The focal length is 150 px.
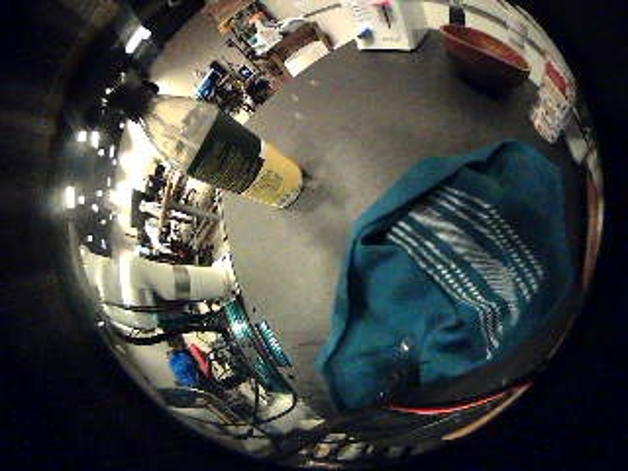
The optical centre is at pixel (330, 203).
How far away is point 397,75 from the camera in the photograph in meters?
0.229

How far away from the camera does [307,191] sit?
22.4 centimetres

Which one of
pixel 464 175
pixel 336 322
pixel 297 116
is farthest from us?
pixel 297 116

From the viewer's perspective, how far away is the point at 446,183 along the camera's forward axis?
0.104 m

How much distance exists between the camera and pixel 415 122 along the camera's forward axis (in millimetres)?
185

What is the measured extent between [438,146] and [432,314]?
0.191 meters

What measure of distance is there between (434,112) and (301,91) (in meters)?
0.333

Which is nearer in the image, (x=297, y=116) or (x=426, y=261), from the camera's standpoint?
(x=426, y=261)

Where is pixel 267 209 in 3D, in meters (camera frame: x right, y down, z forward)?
(-0.119, 0.018, 0.248)

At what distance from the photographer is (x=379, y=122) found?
209 mm

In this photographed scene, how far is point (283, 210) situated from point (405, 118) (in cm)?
24.1

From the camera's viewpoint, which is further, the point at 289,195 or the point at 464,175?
the point at 289,195

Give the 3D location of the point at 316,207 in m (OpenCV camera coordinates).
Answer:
(-0.025, 0.012, 0.209)

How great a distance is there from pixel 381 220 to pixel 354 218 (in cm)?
7.6

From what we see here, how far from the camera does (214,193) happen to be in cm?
203.9

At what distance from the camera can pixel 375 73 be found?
9.95 inches

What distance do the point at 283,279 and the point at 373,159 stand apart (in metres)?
0.218

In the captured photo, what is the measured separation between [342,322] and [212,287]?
15.76 inches

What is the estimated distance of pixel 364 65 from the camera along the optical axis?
0.914ft

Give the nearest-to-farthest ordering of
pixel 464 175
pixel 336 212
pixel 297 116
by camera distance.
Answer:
pixel 464 175 < pixel 336 212 < pixel 297 116

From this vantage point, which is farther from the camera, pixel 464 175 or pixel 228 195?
pixel 228 195

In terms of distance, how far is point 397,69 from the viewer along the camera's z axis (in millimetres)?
235

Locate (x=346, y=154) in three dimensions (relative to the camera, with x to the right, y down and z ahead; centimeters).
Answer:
(1.7, -6.7, 21.5)
